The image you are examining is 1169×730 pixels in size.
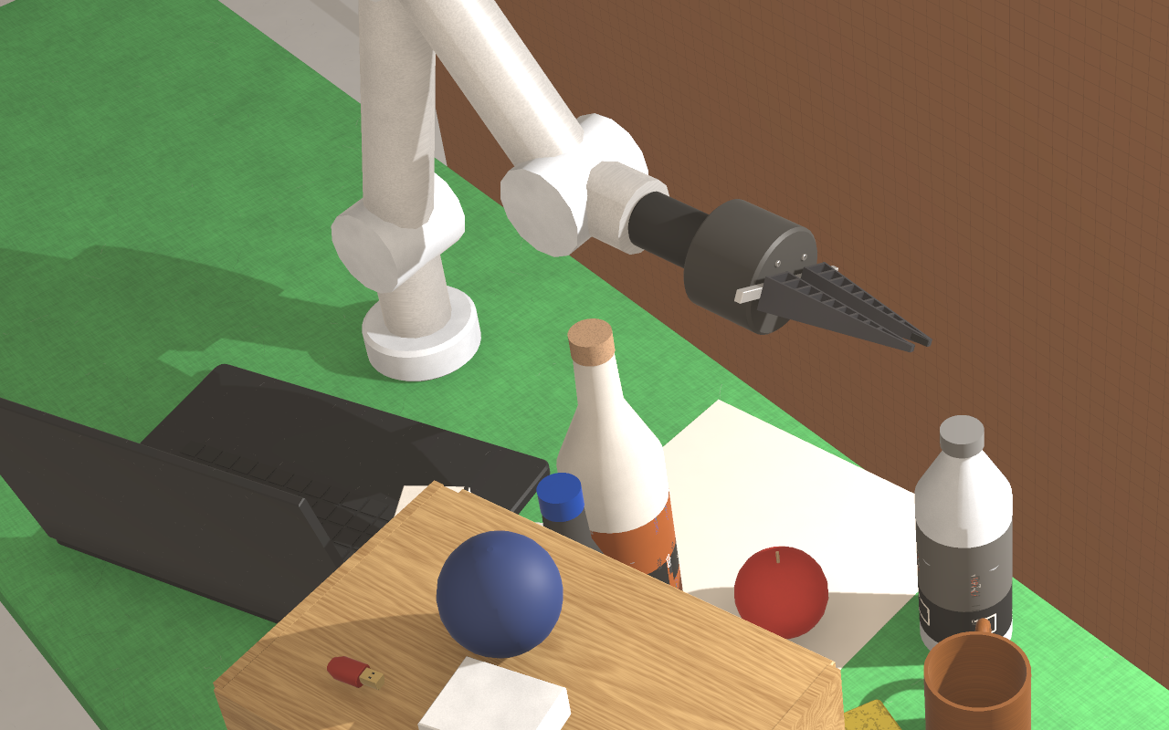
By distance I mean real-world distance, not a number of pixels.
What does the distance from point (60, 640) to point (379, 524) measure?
267 millimetres

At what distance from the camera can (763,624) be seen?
63.28 inches

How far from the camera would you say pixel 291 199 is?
2167mm

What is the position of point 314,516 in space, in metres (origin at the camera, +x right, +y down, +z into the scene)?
(-0.187, 0.105, 1.515)

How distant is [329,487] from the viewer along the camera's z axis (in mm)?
1814

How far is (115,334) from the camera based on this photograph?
2.033m

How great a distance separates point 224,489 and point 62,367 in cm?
52.7

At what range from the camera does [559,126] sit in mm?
1650

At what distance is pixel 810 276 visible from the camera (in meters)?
1.575

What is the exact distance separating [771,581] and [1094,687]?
242 mm

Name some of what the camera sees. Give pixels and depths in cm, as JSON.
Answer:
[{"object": "mug", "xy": [977, 683], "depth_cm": 153.6}, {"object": "plug", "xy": [354, 672], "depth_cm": 125.5}]

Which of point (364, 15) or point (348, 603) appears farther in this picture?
point (364, 15)

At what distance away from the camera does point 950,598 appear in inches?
61.38

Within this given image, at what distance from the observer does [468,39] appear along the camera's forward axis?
5.342 ft

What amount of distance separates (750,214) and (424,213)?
366 mm

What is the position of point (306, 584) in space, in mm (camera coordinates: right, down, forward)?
(-205, 162, 1613)

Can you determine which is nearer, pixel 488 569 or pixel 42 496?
pixel 488 569

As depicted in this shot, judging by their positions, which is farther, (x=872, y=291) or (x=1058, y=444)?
(x=872, y=291)
